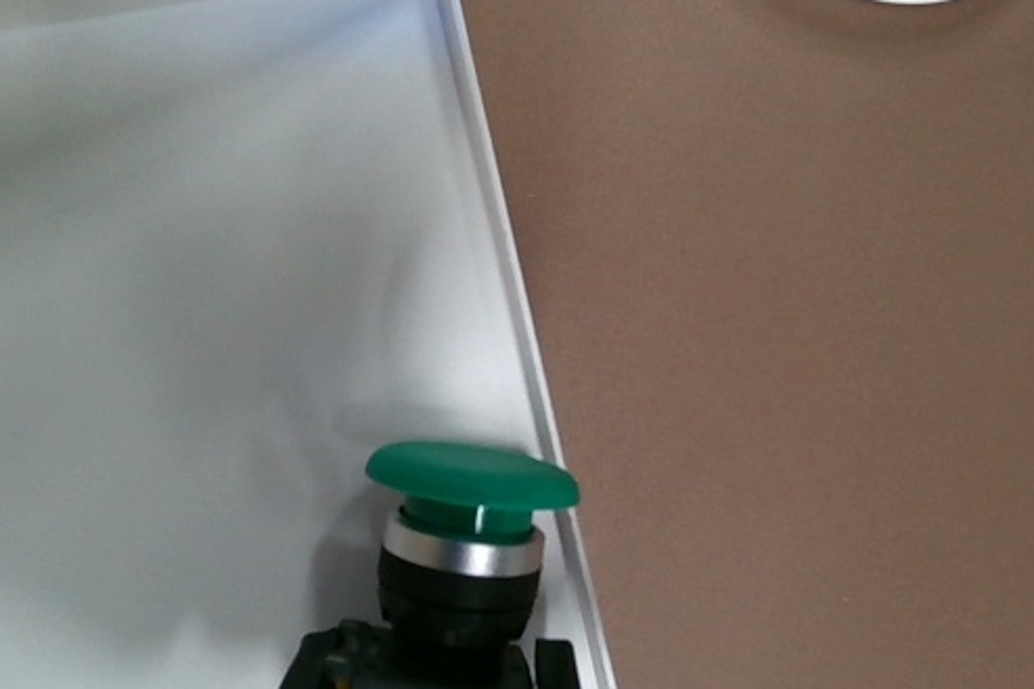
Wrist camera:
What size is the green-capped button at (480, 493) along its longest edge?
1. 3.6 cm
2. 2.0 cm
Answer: 1
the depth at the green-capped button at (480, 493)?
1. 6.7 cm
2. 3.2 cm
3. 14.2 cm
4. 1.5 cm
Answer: 3
